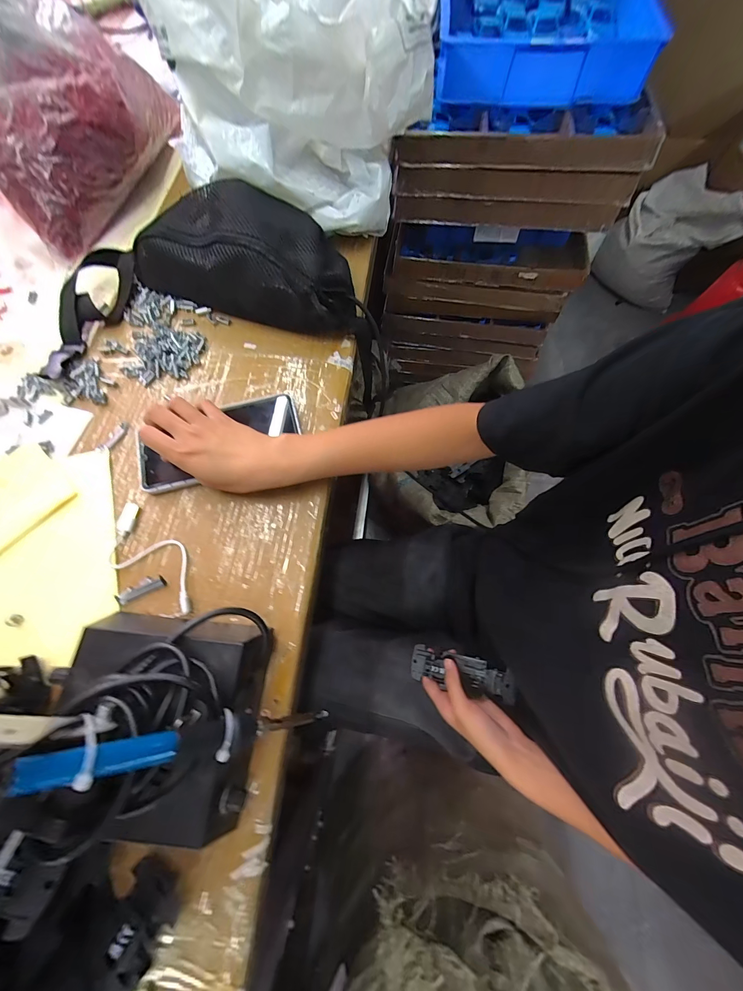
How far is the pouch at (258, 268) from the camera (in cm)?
40.2
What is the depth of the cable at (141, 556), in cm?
31.6
